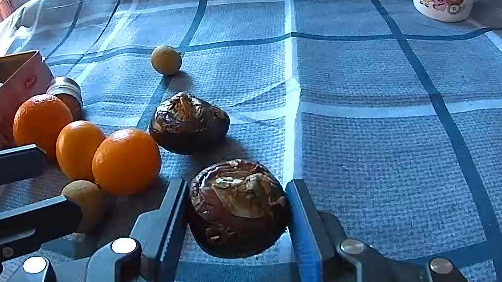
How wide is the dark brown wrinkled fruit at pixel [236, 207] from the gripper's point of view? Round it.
approx. 4 cm

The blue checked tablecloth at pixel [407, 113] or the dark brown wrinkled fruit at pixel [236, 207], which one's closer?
the dark brown wrinkled fruit

